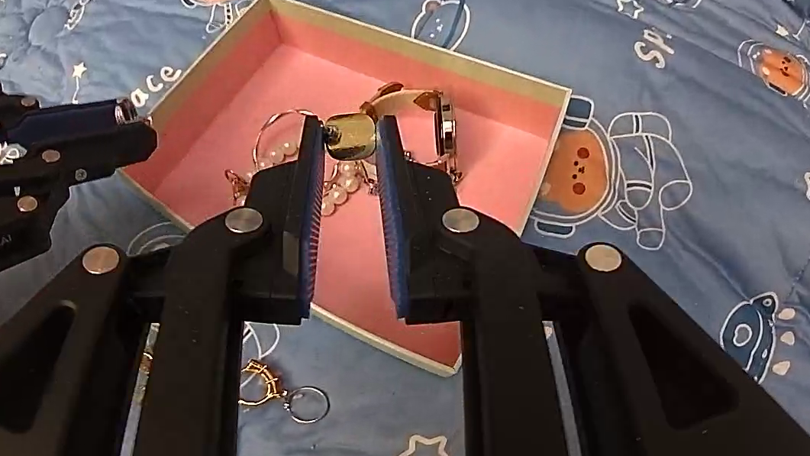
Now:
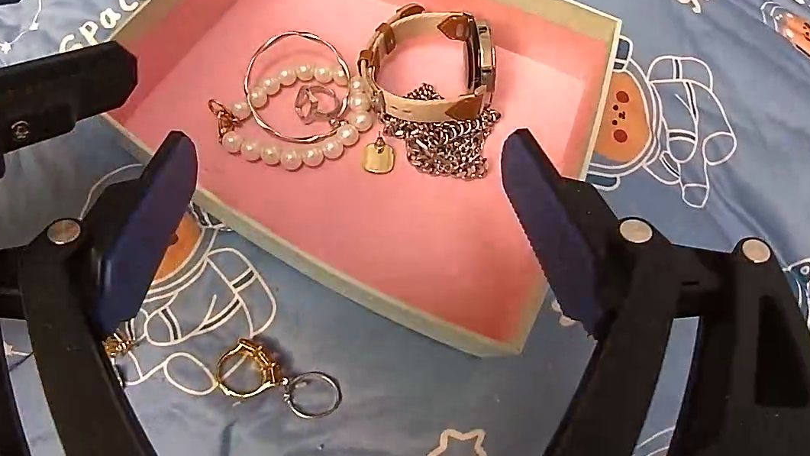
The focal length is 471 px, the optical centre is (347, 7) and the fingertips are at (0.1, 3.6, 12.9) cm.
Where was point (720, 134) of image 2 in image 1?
[676, 182]
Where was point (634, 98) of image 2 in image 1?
[594, 153]
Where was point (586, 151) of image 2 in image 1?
[529, 205]
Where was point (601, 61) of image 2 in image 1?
[552, 127]
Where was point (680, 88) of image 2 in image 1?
[639, 141]
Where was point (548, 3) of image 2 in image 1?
[506, 79]
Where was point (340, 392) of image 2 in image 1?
[328, 403]
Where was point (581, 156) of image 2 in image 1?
[526, 209]
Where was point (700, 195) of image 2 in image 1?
[657, 238]
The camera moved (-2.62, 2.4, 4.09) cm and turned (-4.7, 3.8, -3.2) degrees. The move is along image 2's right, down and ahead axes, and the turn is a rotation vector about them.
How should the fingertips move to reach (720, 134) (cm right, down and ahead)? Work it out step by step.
Same point in image 1: (676, 182)
Lens distortion: too large to triangulate
Depth by eye: about 17.4 cm
Right of the camera: about 18.7 cm
Down from the camera: about 6.4 cm
Offset = (right, down, depth) - fingertips = (18.7, 6.4, 17.4) - (0.1, 3.6, 12.9) = (18.6, 2.8, 4.5) cm
Would closing now pinch that exact spot? no
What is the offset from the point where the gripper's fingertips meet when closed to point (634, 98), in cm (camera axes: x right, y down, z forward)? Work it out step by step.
Same point in image 1: (594, 153)
Lens distortion: too large to triangulate
Depth by eye: about 20.4 cm
Right of the camera: about 14.6 cm
Down from the camera: about 4.6 cm
Offset = (right, down, depth) - fingertips = (14.6, 4.6, 20.4) - (0.1, 3.6, 12.9) = (14.5, 1.0, 7.5) cm
Would closing now pinch that exact spot? no
